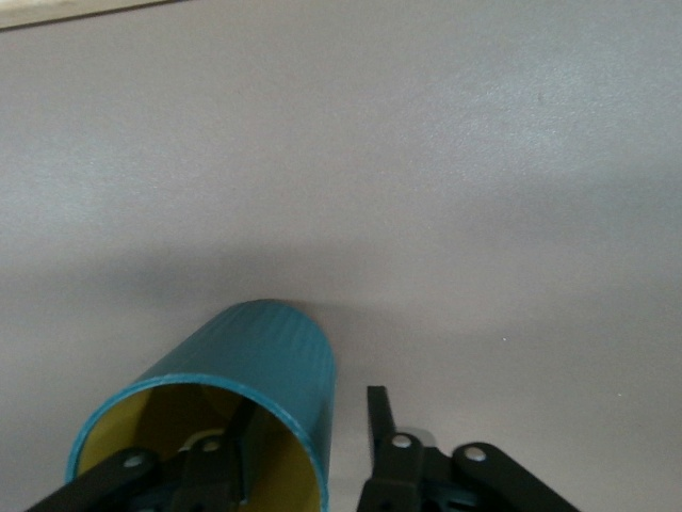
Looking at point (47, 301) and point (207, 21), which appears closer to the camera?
point (207, 21)

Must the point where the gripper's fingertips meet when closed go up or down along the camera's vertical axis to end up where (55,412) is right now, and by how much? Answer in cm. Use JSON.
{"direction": "down", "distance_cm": 2.5}

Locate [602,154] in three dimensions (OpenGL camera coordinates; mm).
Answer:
(125, 50, -197)

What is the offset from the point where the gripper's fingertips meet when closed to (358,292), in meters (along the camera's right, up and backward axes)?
(0.018, 0.042, -0.046)

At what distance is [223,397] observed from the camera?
8.39 inches

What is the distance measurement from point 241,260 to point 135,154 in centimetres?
7.4

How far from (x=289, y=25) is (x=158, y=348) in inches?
6.87

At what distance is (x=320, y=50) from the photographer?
19.4 cm

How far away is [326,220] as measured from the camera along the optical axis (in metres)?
0.20

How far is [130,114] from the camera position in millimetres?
200

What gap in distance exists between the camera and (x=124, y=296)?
8.39 inches

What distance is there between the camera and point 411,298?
0.687 ft

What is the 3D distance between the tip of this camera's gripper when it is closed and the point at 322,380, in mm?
11

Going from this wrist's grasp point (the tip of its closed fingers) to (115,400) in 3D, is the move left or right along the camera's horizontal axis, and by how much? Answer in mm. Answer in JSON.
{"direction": "left", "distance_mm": 58}

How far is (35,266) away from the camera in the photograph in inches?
8.35

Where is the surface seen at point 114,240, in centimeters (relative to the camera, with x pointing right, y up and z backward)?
(-11.7, 0.9, -20.9)

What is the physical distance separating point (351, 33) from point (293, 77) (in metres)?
0.03

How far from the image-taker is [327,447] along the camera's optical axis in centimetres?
14.2

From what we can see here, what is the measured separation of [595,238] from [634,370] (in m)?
0.07

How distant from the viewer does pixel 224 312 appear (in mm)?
207

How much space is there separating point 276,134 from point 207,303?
92 mm

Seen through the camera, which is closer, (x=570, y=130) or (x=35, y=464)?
(x=570, y=130)

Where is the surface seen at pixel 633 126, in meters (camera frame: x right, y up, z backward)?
(0.138, 0.063, -0.195)

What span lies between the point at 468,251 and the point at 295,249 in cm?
8.6
